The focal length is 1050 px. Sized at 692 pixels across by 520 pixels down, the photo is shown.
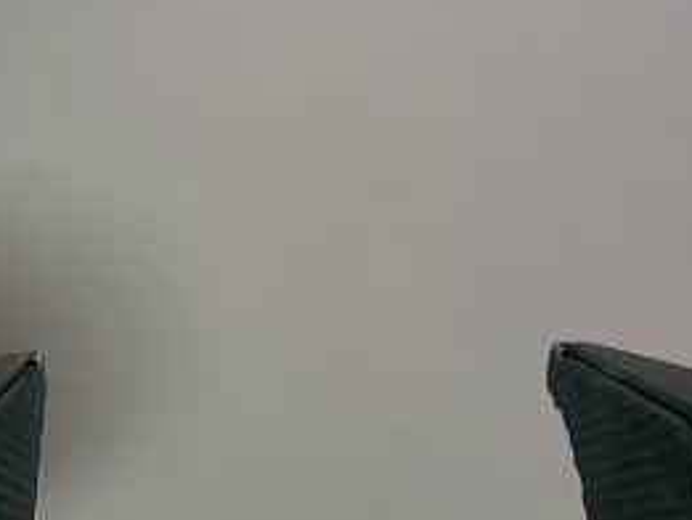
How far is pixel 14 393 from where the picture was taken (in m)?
0.09

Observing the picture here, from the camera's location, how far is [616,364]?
3.91 inches

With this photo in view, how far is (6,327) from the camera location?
297mm

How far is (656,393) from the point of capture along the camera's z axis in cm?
8.9

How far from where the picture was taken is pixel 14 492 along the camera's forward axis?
87mm
